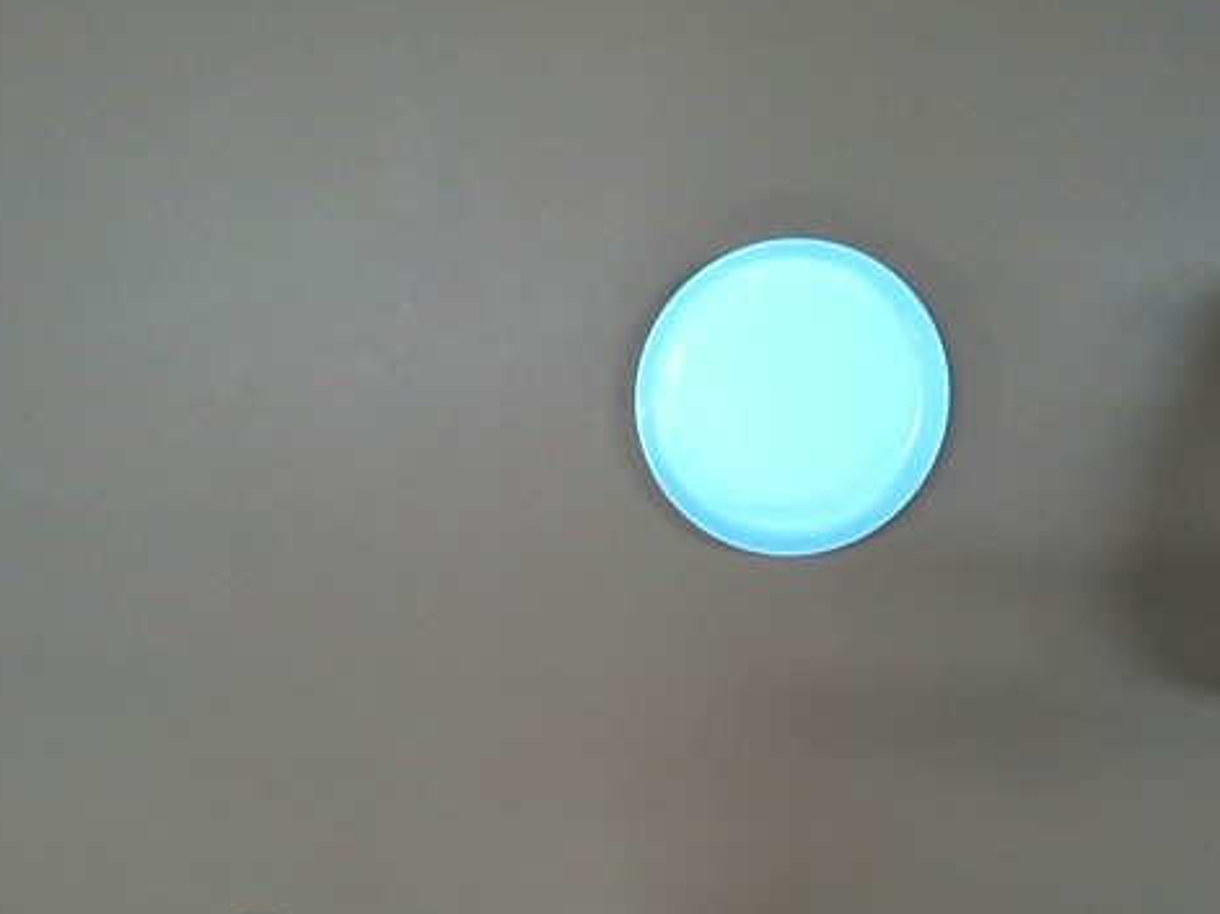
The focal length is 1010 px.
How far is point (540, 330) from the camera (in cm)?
61.7
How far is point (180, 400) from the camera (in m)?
0.639
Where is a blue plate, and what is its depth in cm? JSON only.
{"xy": [791, 397], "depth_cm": 60.8}
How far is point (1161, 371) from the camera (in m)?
0.599
